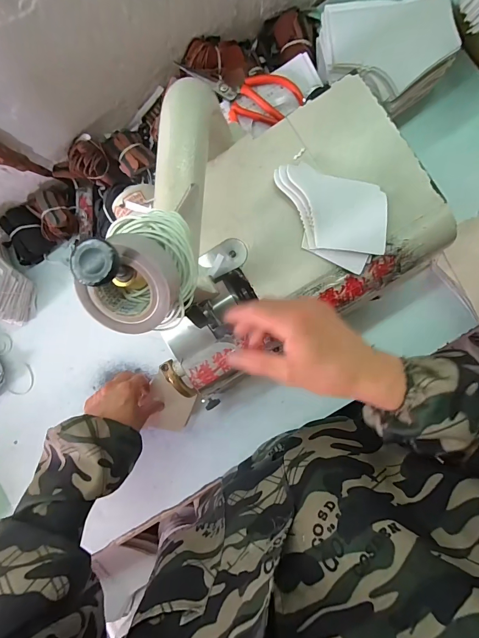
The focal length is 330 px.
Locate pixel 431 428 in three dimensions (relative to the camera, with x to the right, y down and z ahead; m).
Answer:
(0.139, 0.079, 0.239)

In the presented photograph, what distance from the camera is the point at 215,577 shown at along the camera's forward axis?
28.2cm

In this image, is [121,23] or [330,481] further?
[121,23]

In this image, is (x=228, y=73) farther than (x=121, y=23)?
Yes

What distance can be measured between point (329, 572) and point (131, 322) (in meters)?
0.220

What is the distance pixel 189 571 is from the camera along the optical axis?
11.94 inches

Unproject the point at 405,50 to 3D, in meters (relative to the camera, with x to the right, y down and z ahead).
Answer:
(0.208, -0.338, 0.414)

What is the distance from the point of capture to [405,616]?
186 mm

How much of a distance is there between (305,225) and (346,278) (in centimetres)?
7.3

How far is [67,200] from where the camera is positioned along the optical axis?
53.9 centimetres

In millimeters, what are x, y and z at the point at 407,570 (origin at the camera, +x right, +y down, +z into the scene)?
(104, 155, 204)

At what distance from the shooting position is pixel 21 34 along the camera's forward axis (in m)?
0.335

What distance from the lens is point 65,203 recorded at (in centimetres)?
53.4

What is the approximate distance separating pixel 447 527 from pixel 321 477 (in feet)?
0.312

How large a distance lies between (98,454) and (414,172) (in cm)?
46.7

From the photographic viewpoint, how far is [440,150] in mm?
503

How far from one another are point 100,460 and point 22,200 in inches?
16.83

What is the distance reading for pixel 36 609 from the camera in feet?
0.967

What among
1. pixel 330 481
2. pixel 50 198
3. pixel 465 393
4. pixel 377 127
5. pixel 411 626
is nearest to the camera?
pixel 411 626

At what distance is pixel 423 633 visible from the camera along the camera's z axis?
175 mm

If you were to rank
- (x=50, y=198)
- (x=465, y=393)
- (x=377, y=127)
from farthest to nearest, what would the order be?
(x=50, y=198) > (x=377, y=127) > (x=465, y=393)

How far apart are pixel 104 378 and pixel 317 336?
0.418 meters
